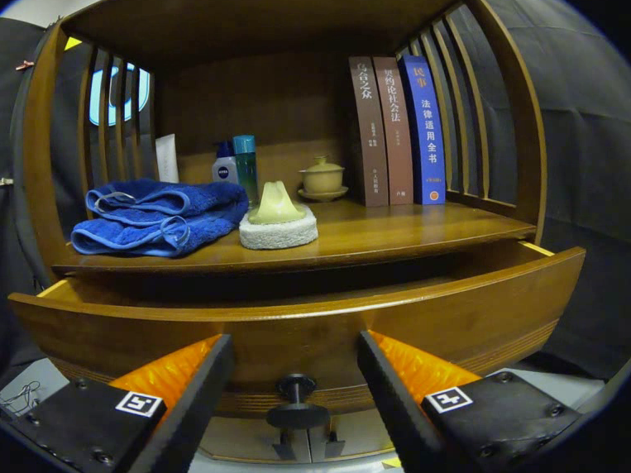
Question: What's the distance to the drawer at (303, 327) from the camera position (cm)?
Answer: 13.9 centimeters

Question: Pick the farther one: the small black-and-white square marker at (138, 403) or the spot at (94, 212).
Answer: the spot at (94, 212)

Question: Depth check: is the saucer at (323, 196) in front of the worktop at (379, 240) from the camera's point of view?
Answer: nope

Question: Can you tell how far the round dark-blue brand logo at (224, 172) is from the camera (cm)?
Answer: 47.1 centimeters

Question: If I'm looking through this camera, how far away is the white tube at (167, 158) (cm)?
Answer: 42.4 centimeters

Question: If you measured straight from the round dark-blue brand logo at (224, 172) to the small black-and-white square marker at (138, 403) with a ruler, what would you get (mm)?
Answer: 474 millimeters

